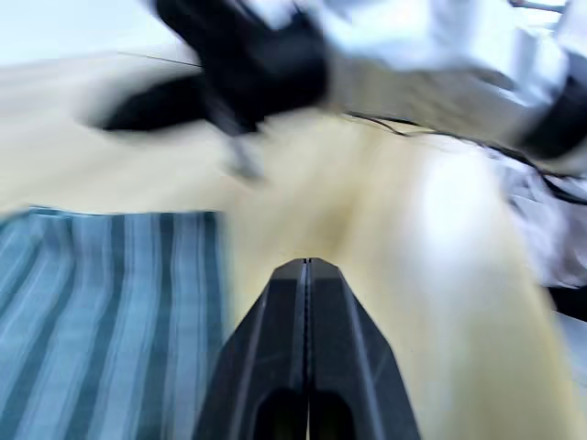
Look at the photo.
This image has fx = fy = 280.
**If you measured straight from pixel (70, 273) to the striped cloth seen at (102, 312) with a ruler, what would you get? If it isn't there, say "not visible".**
47 mm

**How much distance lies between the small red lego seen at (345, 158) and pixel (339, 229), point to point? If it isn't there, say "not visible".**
not visible

**Range to pixel (329, 275)?**
76 mm

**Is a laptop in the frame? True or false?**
false

**What's the distance from my viewpoint to pixel (204, 32)?**
156 mm

